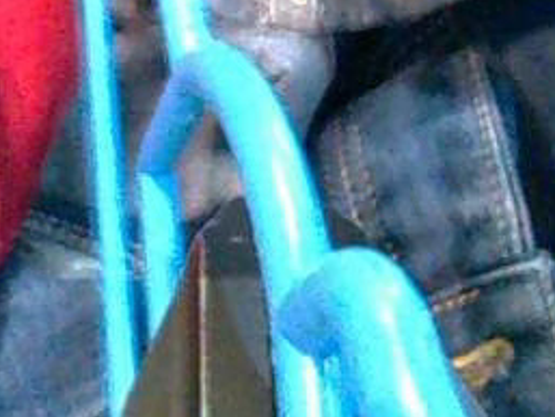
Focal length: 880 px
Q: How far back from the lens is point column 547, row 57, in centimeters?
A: It's 21.3cm away.
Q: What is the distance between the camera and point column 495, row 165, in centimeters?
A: Somewhere near 20.6cm.
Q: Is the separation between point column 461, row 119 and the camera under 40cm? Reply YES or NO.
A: YES
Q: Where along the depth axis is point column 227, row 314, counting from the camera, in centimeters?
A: Around 7.9cm.
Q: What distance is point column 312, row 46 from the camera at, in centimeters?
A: About 19.1cm.
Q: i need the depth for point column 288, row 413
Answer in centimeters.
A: I'd estimate 7.0cm.
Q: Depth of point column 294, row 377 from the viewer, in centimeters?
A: Point column 294, row 377 sits about 7.1cm away.
